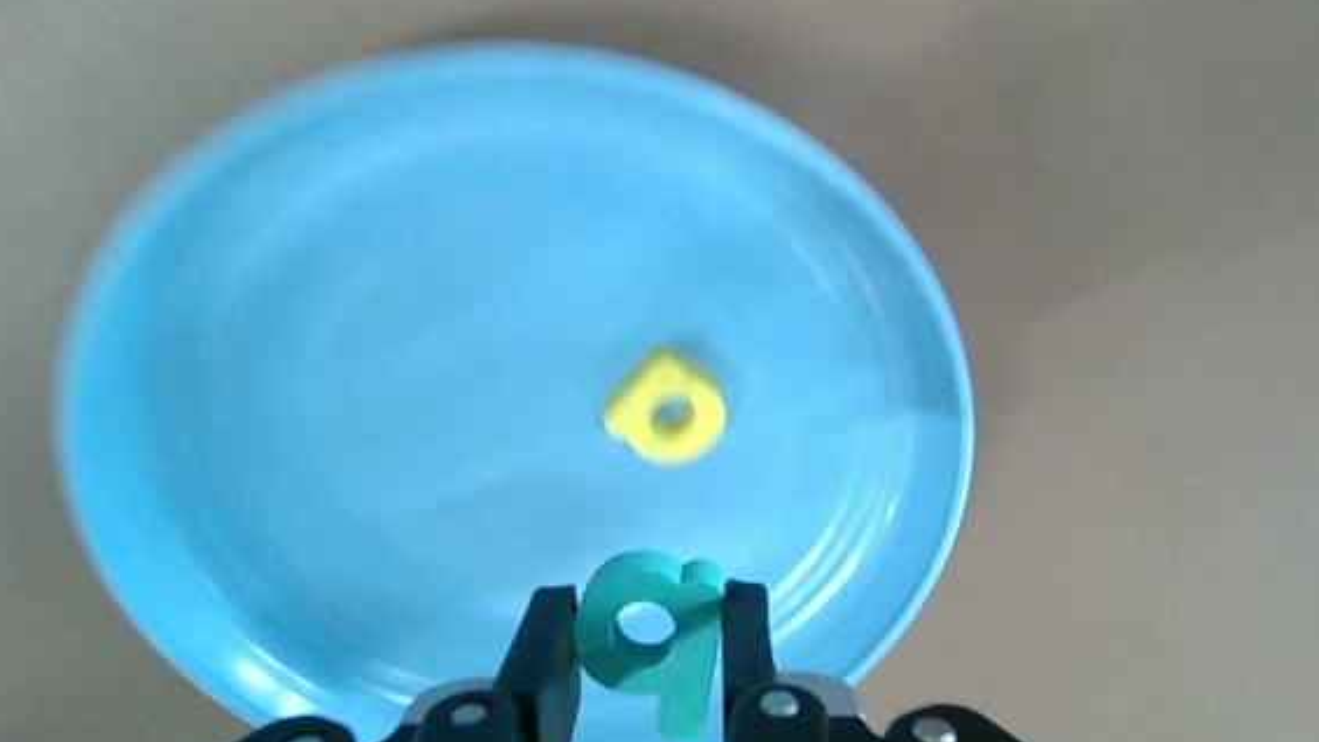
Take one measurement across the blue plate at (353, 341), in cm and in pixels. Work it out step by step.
Actual size ≈ 18.9 cm
Edges: (58, 440), (954, 323)
Size in pixels = √((954 − 58)² + (440 − 323)²) = 904 px
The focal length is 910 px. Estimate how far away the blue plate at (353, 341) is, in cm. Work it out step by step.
Distance = focal length × actual size ÷ size in pixels = 910 × 18.9 ÷ 904 = 19.0 cm
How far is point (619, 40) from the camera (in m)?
0.19
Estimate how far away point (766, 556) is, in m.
0.24
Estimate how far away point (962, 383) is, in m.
0.20
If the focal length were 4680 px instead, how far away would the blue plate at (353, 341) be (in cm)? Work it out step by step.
Distance = focal length × actual size ÷ size in pixels = 4680 × 18.9 ÷ 904 = 97.8 cm
